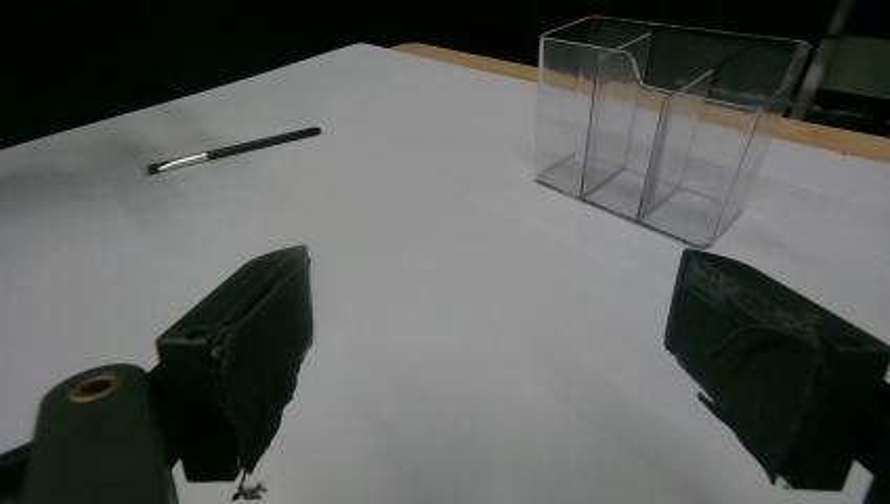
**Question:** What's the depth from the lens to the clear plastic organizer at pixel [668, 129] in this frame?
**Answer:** It's about 24.4 cm away.

